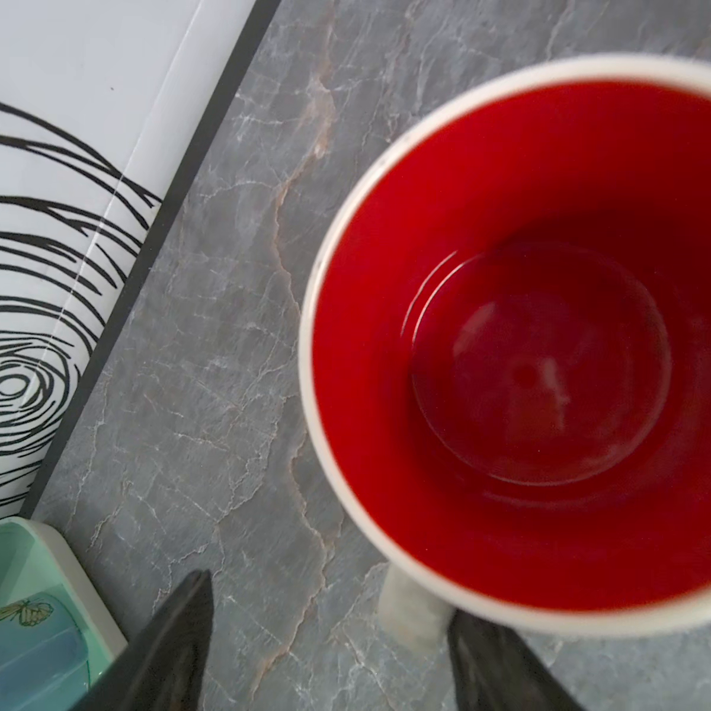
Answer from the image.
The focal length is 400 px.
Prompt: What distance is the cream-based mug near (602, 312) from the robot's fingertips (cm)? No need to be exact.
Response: 11

